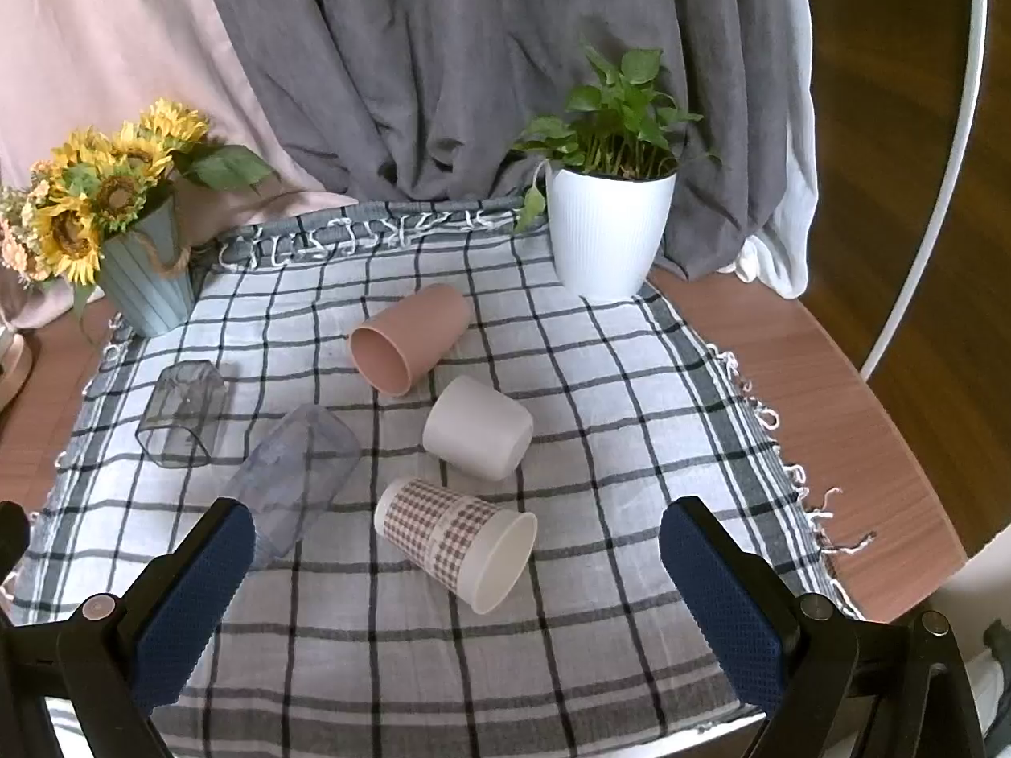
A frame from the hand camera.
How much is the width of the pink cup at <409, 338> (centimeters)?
6.6
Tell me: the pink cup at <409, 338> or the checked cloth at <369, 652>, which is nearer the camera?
checked cloth
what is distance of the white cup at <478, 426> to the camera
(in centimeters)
35.3
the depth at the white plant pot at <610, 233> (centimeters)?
46.8
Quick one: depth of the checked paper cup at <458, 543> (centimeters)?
27.9
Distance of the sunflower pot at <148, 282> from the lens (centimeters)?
49.8
